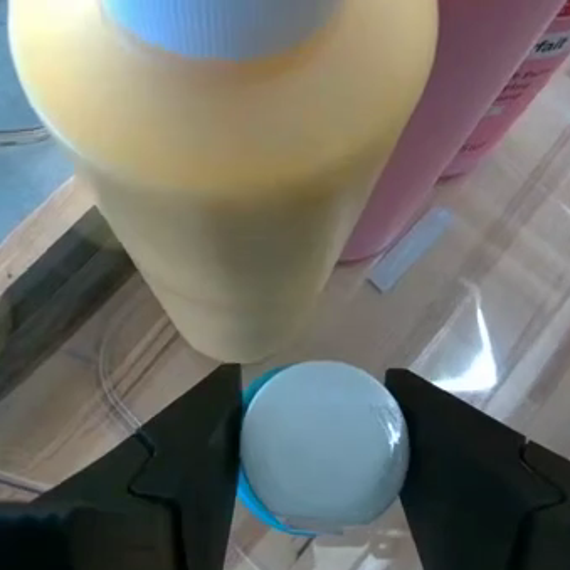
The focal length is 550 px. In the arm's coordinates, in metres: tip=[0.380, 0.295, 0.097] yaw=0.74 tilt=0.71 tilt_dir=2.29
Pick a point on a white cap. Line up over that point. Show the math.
White cap: at (323, 453)
Going straight down, the gripper lands at: (316, 402)
Error right in the picture ≈ -0.001 m
Error up in the picture ≈ -0.013 m
Picture right, in the arm's axes = (cos(yaw), sin(yaw)) = (cos(0.74), sin(0.74)) = (0.738, 0.674)
Picture up, in the arm's axes = (-sin(yaw), cos(yaw)) = (-0.674, 0.738)
Move = error right · picture right + error up · picture up = -0.001 · (0.738, 0.674) + (-0.013) · (-0.674, 0.738) = (0.008, -0.010) m
Goal = tip + move = (0.380, 0.295) + (0.008, -0.010) = (0.388, 0.285) m
Distance to move = √(0.008² + (-0.010)²) = 0.013 m
Lined up before the move (within 0.02 m)? 0.013 < 0.02, so yes
